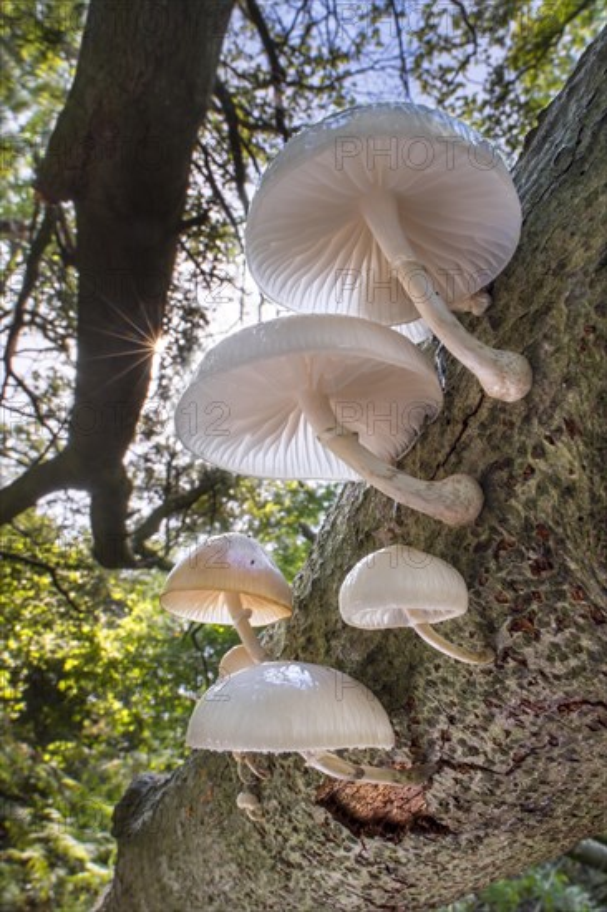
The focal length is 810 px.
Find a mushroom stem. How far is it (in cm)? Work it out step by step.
Location: (438, 314)
Endpoints: (364, 199), (516, 400)
Size in pixels = √((516 - 364)² + (400 - 199)²) = 252 px
True size ≈ 5.8 cm
Distance from the camera = focal length · true size / size in pixels = 810 · 5.8 / 252 = 18.6 cm
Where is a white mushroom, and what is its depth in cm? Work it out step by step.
Location: (322, 408)
Endpoints: (196, 375), (481, 491)
Size in pixels = √((481 - 196)² + (491 - 375)²) = 308 px
True size ≈ 8.3 cm
Distance from the camera = focal length · true size / size in pixels = 810 · 8.3 / 308 = 21.8 cm
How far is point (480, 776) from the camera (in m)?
0.221
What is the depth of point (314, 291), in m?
0.251
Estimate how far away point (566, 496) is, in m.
0.181
